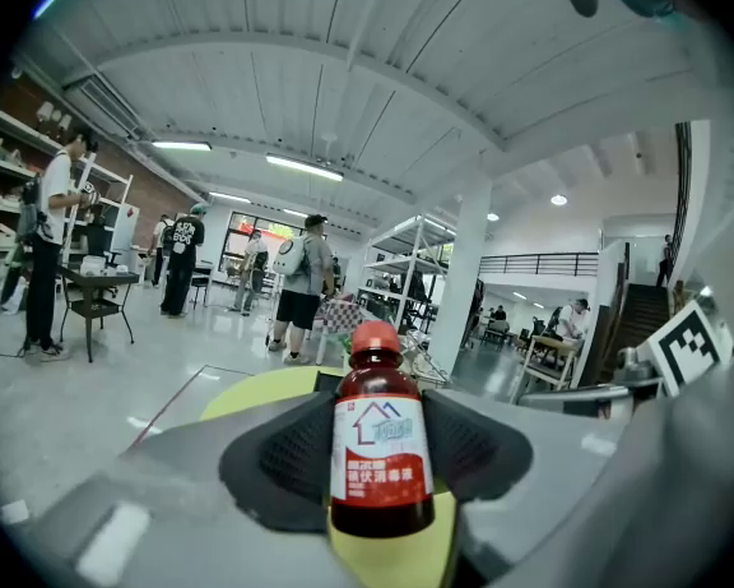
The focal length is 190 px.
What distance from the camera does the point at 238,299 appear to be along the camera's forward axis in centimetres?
309.2

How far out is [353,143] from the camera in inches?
84.63

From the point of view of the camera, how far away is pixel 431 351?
1.876 meters

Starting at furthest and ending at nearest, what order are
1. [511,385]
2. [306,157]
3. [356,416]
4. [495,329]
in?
[495,329] > [306,157] > [511,385] > [356,416]

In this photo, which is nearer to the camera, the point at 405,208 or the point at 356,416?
the point at 356,416

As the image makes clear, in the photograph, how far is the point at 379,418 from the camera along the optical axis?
7.2 cm

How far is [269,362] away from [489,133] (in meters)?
3.097

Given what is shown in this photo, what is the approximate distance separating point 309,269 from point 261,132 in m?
2.318

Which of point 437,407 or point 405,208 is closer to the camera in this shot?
point 437,407

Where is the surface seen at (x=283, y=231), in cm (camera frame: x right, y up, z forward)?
(-216.5, 161.9, 464.3)

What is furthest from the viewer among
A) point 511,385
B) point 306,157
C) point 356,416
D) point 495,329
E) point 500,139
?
point 495,329

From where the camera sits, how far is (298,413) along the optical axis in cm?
6.4

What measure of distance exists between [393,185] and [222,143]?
9.457ft

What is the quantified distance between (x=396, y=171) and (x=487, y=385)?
3085 millimetres

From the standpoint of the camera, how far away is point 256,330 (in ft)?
8.171

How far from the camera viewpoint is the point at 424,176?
2.497 m

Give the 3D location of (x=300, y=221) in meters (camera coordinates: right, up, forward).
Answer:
(-1.781, 1.932, 4.795)

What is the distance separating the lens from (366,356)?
97mm

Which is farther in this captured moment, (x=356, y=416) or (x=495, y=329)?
(x=495, y=329)

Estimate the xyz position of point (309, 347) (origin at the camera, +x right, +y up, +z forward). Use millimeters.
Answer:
(-769, -710, 2446)

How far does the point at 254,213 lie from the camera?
4426 mm

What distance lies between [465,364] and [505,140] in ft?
9.138

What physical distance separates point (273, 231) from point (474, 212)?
4.599 m
